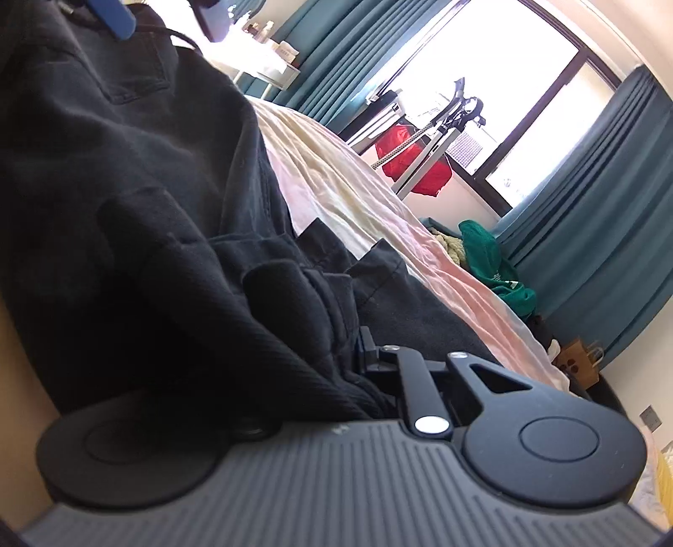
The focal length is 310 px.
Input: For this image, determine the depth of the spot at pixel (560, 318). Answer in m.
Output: 1.58
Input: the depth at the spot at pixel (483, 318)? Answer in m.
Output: 0.53
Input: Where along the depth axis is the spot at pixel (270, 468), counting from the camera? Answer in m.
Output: 0.05
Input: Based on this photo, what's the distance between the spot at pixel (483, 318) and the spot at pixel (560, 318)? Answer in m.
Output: 1.52
